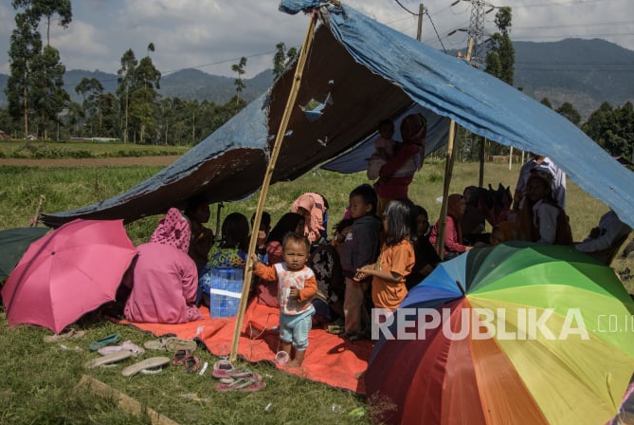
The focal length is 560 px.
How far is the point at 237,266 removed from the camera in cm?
596

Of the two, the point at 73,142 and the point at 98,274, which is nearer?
the point at 98,274

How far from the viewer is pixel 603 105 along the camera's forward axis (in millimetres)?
68350

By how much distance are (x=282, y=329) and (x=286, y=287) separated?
413 millimetres

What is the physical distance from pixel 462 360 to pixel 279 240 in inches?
136

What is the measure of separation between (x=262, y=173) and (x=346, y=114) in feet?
4.53

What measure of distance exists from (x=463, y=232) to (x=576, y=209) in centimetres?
971

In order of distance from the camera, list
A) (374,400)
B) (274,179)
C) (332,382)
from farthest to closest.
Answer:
(274,179) → (332,382) → (374,400)

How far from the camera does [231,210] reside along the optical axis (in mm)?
13227

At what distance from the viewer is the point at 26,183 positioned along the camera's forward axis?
585 inches

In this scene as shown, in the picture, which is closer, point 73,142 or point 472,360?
point 472,360

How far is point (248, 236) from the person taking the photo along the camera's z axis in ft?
21.5

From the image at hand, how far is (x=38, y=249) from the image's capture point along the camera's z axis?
5.47 metres

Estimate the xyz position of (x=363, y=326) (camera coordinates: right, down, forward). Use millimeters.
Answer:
(437, 1072, 5325)

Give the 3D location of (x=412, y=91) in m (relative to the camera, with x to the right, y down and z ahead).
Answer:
(0.71, -0.90, 4.15)

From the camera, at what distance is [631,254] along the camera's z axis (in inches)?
348

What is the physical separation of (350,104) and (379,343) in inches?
126

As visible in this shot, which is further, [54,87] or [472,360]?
[54,87]

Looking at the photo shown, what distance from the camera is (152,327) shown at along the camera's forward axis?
17.9 ft

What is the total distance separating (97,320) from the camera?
5.52m

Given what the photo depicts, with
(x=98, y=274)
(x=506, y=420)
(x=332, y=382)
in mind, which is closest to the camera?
(x=506, y=420)

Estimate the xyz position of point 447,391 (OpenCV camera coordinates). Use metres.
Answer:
(0.71, 0.97, 3.10)

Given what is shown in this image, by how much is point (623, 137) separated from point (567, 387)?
215 ft
